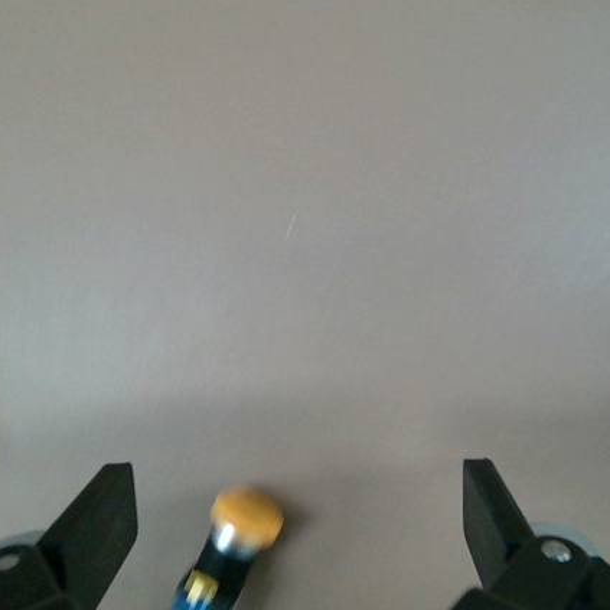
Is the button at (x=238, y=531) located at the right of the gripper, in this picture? No.
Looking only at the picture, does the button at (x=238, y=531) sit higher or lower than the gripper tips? Lower.
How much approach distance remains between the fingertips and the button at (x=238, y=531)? 11.6 centimetres.
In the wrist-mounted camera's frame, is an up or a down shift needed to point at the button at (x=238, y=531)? Down.
